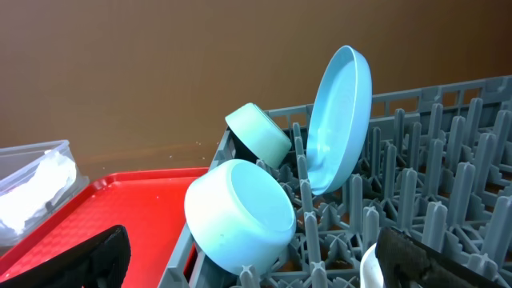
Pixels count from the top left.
In which direction and by how much should the end effector translate sideways to align with the pale blue round plate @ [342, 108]? I need it in m. 0.121 metres right.
How far does the hand have to reach forward to get level with the pale blue round plate? I need it in m. That'd be 0.277 metres.
